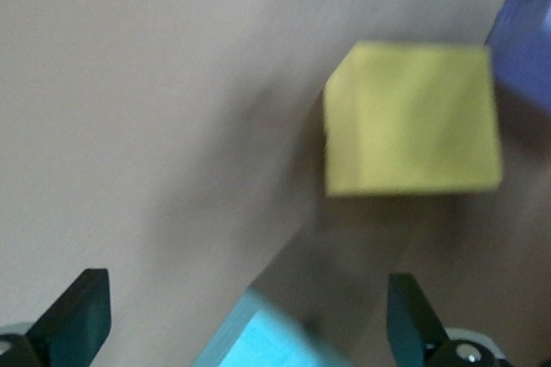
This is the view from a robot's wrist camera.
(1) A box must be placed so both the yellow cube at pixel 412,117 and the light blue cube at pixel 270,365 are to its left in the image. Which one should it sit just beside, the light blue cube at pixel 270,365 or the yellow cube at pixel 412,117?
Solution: the yellow cube
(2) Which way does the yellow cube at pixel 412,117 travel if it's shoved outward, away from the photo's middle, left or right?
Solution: right
